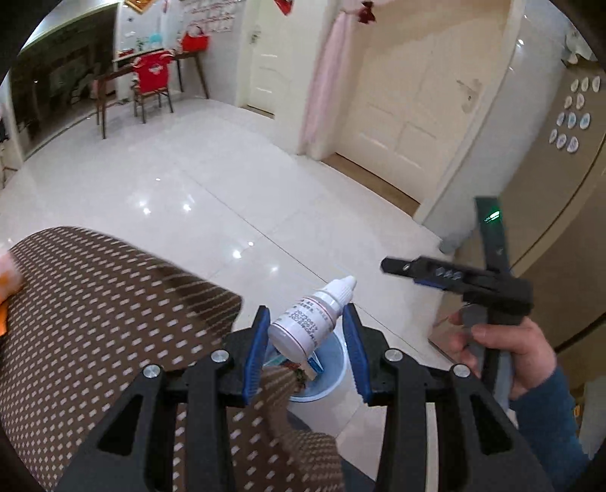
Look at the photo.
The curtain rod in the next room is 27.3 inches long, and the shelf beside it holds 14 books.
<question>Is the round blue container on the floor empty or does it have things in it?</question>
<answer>It has some things in it.</answer>
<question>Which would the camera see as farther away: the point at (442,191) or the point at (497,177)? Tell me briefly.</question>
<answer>Probably the point at (442,191).</answer>
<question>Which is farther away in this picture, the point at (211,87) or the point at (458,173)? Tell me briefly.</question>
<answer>The point at (211,87) is deeper.</answer>
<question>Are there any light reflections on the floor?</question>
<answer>Yes, a few bright spots</answer>
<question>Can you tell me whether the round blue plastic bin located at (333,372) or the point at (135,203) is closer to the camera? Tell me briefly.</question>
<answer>The round blue plastic bin located at (333,372) is closer.</answer>
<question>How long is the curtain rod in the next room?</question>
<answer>27.3 inches</answer>
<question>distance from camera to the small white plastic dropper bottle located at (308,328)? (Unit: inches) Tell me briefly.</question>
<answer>I'd say 4.2 inches.</answer>
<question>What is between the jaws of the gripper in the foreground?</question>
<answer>A small white plastic bottle with a printed label is between the jaws.</answer>
